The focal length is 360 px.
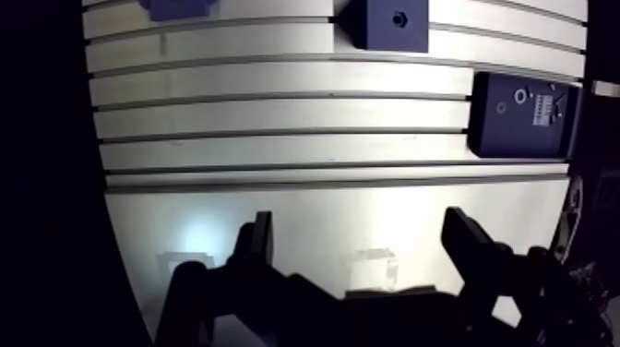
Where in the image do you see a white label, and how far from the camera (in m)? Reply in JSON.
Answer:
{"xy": [544, 104], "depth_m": 0.458}

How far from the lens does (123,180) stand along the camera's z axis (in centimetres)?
49.6

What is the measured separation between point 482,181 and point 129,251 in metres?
0.581

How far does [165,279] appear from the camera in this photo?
1.811 feet

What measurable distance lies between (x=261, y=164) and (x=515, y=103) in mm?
396

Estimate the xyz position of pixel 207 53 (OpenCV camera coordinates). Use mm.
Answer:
(-116, -162, 432)

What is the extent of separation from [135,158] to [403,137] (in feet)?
1.277

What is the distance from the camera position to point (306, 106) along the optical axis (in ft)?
1.521

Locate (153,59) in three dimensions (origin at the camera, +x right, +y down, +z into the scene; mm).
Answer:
(-192, -158, 430)

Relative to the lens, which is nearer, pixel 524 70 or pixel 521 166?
pixel 524 70

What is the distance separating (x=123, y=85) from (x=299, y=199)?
0.985 feet

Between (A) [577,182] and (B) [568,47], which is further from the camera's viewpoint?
(A) [577,182]

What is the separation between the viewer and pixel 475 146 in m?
0.470

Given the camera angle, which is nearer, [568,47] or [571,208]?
[568,47]

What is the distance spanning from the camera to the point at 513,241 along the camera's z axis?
547 millimetres

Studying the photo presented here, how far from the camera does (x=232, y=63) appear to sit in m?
0.443

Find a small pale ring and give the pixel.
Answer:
(521,95)

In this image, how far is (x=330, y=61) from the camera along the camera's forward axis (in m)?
0.442

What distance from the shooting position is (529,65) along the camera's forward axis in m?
0.440
